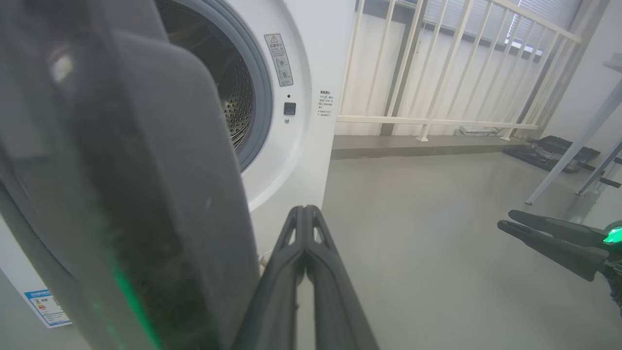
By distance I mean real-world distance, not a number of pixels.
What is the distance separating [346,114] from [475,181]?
84.0 centimetres

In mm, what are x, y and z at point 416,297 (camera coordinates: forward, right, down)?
(629, 279, 340)

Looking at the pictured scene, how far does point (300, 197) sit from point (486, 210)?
100.6 centimetres

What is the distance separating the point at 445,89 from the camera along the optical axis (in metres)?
1.430

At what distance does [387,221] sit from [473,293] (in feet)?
1.126

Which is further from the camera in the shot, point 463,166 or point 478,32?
point 463,166

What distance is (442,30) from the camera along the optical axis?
4.197 feet

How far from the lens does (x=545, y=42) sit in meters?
1.435

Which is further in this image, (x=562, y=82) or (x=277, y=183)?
(x=562, y=82)

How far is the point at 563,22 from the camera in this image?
4.738 ft

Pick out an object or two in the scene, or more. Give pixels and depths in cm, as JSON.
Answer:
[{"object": "white railing", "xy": [437, 73], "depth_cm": 141.6}, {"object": "dark case", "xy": [548, 148], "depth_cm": 166.6}]

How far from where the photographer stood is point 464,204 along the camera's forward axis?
1101 millimetres

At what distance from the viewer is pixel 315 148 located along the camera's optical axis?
46.9 centimetres

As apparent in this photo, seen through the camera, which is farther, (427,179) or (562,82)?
(562,82)

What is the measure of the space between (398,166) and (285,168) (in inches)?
44.18

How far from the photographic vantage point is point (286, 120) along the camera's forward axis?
1.430ft

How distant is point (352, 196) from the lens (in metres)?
1.065

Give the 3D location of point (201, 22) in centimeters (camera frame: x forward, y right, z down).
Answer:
(33.8, -15.6, -21.1)
